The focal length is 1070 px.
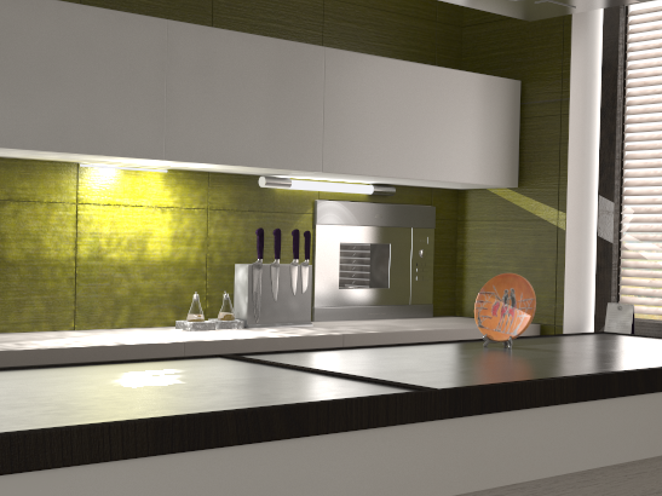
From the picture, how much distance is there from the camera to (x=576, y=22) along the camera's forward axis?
4.27 metres

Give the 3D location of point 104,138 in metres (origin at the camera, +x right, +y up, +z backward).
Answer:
(-0.67, 0.32, -3.13)

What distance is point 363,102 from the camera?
3.82 meters

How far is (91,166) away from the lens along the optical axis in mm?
3465

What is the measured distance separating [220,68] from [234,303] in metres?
0.85

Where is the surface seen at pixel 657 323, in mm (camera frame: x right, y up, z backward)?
(1229, -286, -4127)

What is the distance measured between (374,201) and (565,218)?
0.75m

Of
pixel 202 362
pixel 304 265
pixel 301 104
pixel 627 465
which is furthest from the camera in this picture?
pixel 304 265

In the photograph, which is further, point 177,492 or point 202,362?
point 202,362

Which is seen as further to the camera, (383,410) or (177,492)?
(383,410)

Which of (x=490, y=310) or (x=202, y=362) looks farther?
(x=490, y=310)

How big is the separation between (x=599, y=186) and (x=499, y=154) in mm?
415

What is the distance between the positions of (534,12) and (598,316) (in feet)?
6.12

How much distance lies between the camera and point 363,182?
423 centimetres

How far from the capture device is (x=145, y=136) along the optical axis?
322 centimetres

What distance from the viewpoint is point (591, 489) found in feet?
8.49

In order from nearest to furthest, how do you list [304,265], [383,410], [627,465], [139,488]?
[139,488]
[383,410]
[627,465]
[304,265]

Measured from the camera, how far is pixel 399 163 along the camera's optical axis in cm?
395

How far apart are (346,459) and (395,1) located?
2.95m

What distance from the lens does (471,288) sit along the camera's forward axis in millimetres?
4604

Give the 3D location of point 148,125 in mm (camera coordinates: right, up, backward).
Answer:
(-554, 372, -3229)

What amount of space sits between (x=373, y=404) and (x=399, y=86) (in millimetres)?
2308

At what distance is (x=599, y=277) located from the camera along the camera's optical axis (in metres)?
4.32
